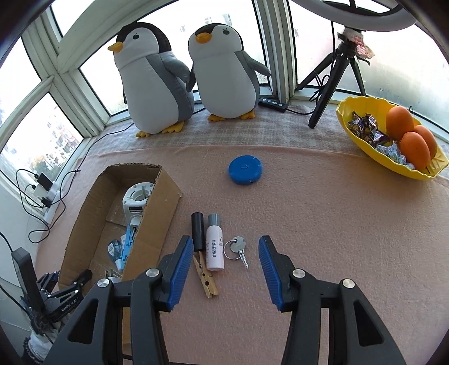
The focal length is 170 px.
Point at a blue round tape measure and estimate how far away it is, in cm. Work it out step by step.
Position in the image: (245, 170)
Edge pixels: (228, 170), (262, 170)
Apparent size = 262 - 228 = 34 px
Physical size ~ 5.1 cm
Distance from the camera = focal length * physical size / apparent size = 170 * 5.1 / 34 = 25.5 cm
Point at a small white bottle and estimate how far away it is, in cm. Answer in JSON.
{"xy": [214, 247], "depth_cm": 19.4}
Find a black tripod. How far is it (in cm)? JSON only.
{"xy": [325, 93], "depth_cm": 22.7}
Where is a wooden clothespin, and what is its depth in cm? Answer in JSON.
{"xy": [205, 278], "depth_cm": 18.3}
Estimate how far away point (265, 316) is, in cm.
15.4
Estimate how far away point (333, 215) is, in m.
0.194
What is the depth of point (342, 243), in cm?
17.2
